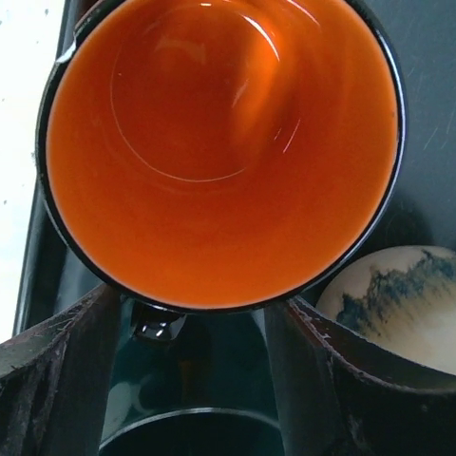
Counting only the direction the gripper points, the orange mug is ahead of the jaw tips by 2.1 in.
With respect to the gripper tips, the lateral displacement of the orange mug is 0.4 in right.
